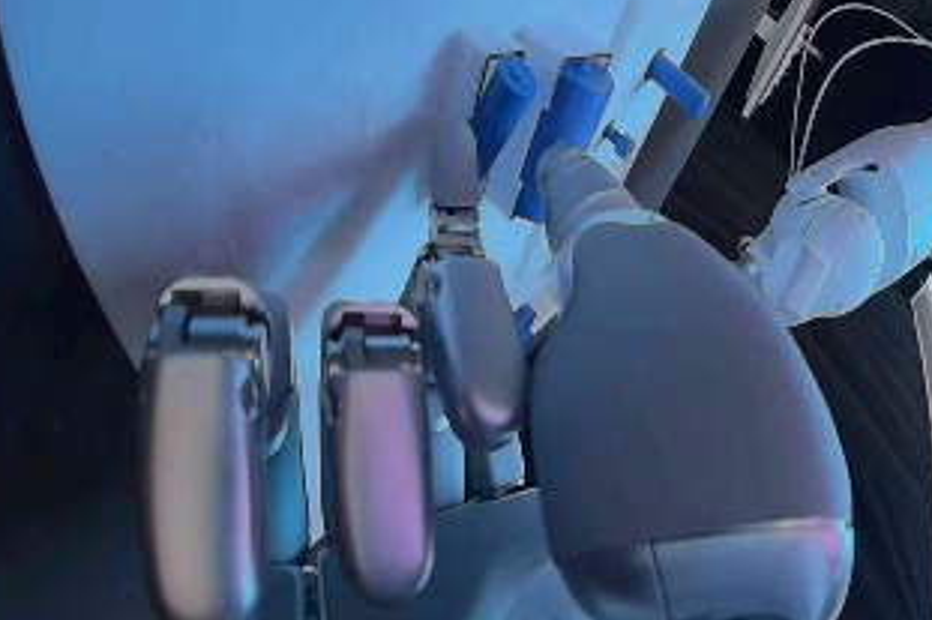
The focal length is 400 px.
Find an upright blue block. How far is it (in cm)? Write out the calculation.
Location: (570, 112)
Opposite edges: (537, 124), (589, 146)
Apparent span = sqrt((589 - 537)^2 + (146 - 124)^2) = 56 px
Physical span: about 2.2 cm
Distance = focal length * physical span / apparent span = 400 * 2.2 / 56 = 15.7 cm
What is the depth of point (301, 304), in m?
0.128
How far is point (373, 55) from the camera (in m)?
0.098
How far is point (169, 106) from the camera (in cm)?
6.2
